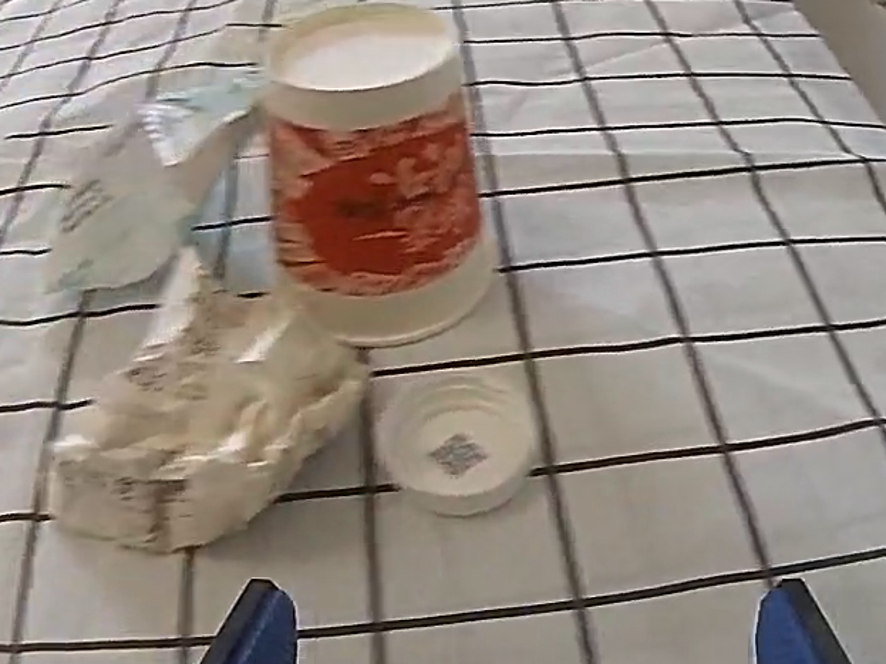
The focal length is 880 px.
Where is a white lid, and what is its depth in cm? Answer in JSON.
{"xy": [452, 438], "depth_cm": 23.0}
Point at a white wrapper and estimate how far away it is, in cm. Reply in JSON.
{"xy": [232, 387], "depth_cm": 18.9}
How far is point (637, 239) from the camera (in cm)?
28.3
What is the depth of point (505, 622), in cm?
19.8
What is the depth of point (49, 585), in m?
0.197
